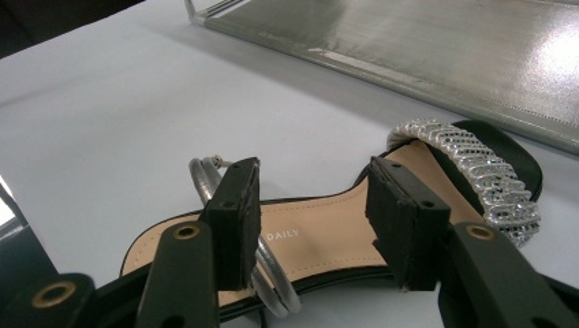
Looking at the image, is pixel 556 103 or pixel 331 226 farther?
pixel 556 103

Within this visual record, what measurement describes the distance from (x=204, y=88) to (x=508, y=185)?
27.2 centimetres

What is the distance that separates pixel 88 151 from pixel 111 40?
23.0 centimetres

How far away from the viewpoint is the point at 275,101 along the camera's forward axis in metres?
0.282

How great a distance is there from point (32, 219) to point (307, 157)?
21.2 cm

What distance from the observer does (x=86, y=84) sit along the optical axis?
0.343 m

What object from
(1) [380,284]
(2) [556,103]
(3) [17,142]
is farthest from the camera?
(3) [17,142]

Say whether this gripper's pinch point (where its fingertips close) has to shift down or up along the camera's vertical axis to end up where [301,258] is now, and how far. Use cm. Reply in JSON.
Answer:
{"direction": "down", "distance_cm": 3.7}

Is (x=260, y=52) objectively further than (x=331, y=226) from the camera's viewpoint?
Yes

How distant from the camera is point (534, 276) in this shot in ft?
0.179

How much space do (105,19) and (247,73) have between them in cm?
31.3

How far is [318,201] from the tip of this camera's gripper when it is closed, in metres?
0.053

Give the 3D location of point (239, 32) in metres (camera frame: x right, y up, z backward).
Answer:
(-0.062, 0.166, -0.374)

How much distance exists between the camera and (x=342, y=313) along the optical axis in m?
0.157

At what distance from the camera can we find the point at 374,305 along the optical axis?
158 mm

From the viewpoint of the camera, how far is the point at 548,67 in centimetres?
27.0

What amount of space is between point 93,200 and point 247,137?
0.128 metres

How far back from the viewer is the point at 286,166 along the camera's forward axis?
0.748 ft

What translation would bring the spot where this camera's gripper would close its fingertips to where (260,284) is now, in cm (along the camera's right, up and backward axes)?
(-2.0, -3.9, 0.1)

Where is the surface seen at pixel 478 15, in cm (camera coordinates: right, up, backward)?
(22.2, 17.4, -34.5)

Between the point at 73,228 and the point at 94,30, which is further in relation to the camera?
the point at 94,30

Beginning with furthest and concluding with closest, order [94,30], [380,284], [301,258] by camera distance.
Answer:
[94,30]
[380,284]
[301,258]

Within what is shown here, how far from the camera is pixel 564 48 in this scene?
0.286 meters

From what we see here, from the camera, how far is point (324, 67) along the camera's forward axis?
1.020ft

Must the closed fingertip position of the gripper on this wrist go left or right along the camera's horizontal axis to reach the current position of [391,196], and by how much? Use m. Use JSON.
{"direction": "right", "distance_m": 0.020}

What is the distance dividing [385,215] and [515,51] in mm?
312

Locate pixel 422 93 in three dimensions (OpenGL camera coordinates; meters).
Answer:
(0.116, 0.061, -0.257)
